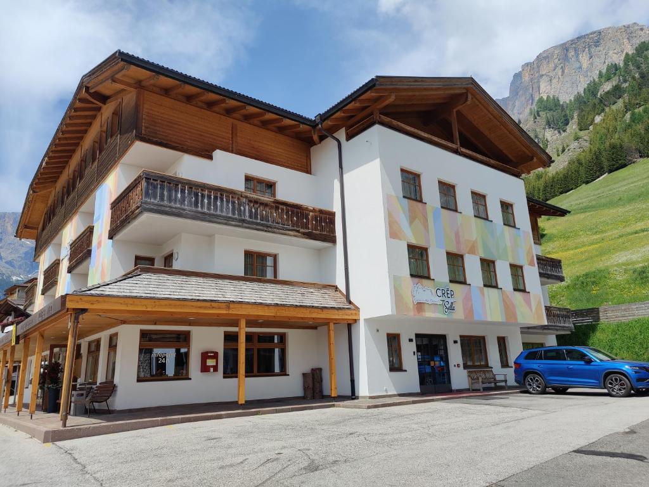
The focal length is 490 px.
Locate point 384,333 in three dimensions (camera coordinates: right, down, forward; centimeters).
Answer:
(206, 311, 1673)

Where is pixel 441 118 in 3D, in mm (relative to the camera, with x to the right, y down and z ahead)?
(5044, -5399, 20969)

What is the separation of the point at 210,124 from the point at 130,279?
7.06m

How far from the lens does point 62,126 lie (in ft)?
68.4

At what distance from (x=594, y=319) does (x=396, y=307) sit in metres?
17.8

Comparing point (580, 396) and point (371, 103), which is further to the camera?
point (371, 103)

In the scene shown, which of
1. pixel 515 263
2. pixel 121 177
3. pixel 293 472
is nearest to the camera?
pixel 293 472

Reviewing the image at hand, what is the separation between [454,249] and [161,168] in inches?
446

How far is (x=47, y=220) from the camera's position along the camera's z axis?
29641mm

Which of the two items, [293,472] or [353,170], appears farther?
[353,170]

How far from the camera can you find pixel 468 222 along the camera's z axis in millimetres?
19484

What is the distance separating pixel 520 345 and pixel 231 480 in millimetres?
18861

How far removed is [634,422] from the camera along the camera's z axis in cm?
887

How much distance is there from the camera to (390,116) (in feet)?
63.3

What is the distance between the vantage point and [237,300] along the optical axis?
535 inches

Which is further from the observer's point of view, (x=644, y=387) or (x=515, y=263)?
(x=515, y=263)

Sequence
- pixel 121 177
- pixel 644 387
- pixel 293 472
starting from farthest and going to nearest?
pixel 121 177 > pixel 644 387 > pixel 293 472

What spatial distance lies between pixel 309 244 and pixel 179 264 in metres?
4.78

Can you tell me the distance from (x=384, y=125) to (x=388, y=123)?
222 millimetres

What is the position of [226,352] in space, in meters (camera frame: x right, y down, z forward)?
(-3.21, 3.56, 15.91)

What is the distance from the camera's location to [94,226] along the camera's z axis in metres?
18.7

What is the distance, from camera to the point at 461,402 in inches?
553

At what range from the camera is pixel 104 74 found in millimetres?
15844
